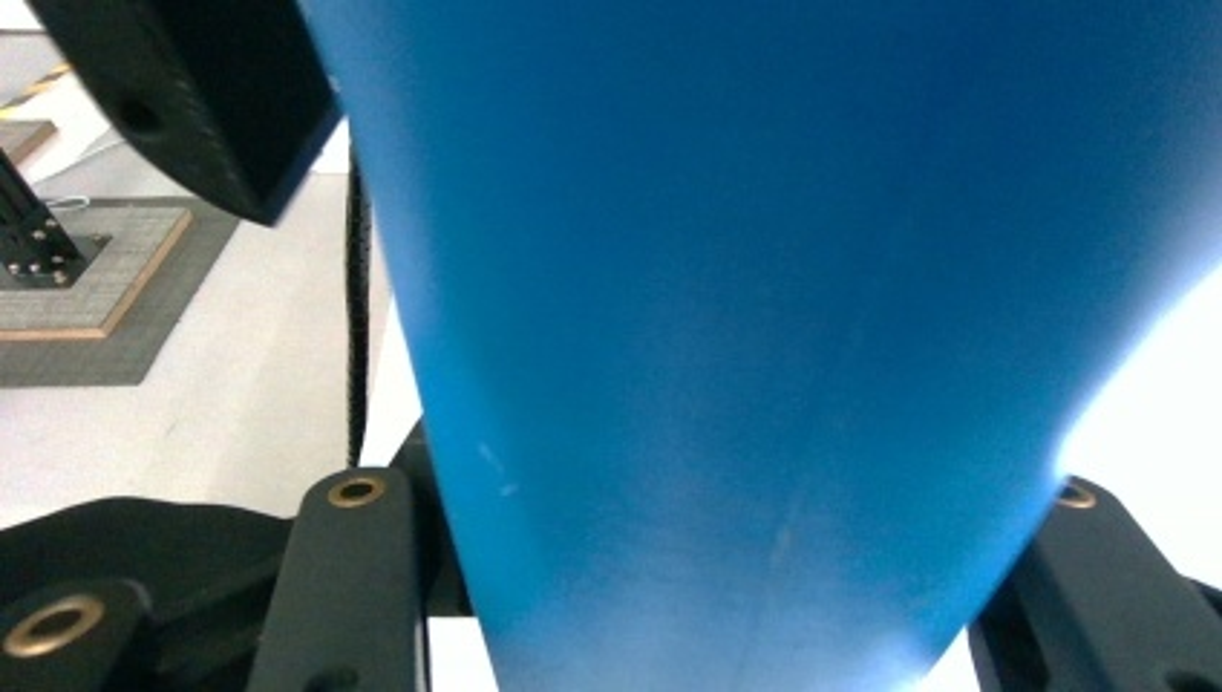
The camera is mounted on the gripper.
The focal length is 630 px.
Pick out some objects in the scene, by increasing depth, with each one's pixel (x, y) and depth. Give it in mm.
- gray cutting mat: [128, 353]; 1049 mm
- wooden board: [139, 243]; 1178 mm

